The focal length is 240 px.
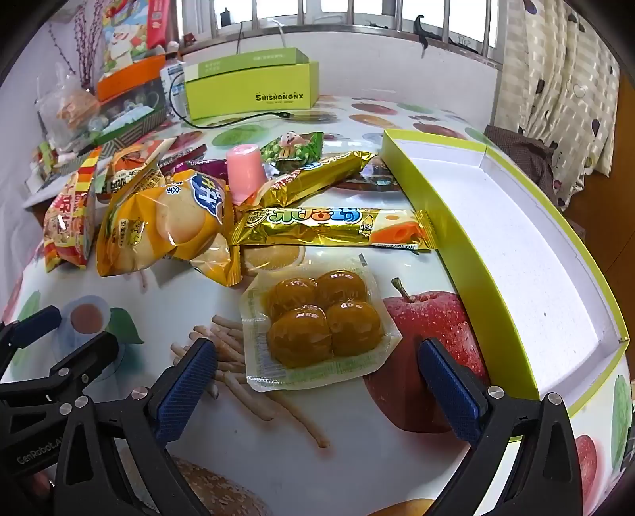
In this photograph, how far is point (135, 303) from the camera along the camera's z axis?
0.130 meters

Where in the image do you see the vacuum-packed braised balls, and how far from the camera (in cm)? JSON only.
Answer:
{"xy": [320, 324], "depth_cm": 10.5}

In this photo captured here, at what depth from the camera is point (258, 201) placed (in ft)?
0.530

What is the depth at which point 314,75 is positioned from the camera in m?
0.377

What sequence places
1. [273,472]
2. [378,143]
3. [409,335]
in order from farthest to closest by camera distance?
1. [378,143]
2. [409,335]
3. [273,472]

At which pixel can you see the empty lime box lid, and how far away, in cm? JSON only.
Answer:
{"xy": [449, 238], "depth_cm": 13.5}

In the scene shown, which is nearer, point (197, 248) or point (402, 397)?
point (402, 397)

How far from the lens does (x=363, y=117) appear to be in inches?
14.19

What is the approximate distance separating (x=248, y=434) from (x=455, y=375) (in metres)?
0.090

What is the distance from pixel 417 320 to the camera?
0.404 feet

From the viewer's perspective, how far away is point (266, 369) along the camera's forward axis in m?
0.103

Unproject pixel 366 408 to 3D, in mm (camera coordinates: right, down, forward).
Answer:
(23, 62, 96)

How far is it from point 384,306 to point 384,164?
17.7 cm

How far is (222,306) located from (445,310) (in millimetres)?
128

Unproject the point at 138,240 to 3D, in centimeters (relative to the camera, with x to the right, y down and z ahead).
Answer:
(-8.9, -1.5, 9.7)

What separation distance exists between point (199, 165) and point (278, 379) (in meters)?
0.167

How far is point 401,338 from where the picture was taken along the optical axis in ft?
0.354

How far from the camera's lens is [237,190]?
182 millimetres

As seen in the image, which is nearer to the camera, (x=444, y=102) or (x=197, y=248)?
(x=197, y=248)
